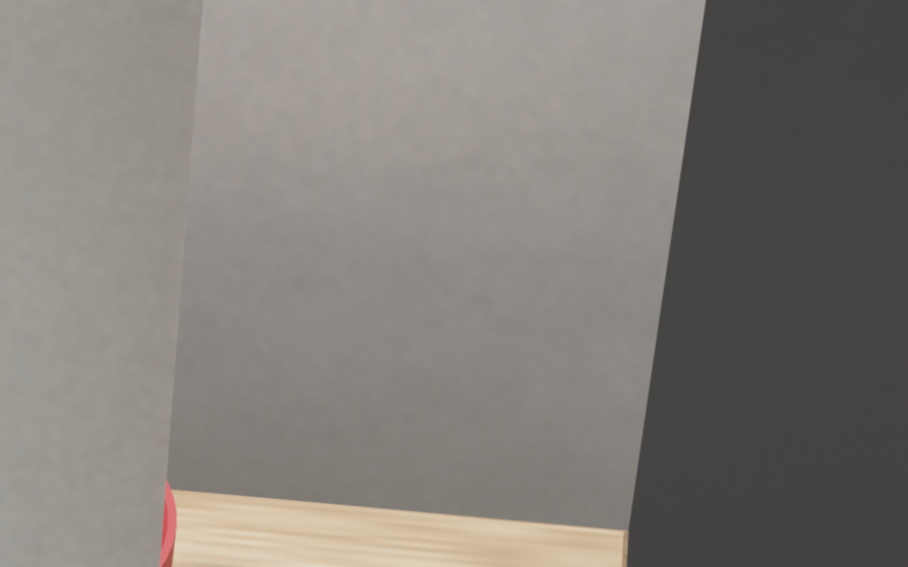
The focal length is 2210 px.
How far from the camera would you say point column 584, row 312 is? In camera coordinates, point column 584, row 312 has a depth of 0.960 meters.
How far from the camera would you say point column 883, row 137 is? In camera coordinates, point column 883, row 137 has a depth of 2.031 meters.
How far from the camera would you say point column 187, row 485 is? In camera coordinates, point column 187, row 485 has a depth of 1.095 meters.
How far from the camera would you say point column 885, row 293 is? In camera coordinates, point column 885, row 293 has a depth of 1.914 meters.
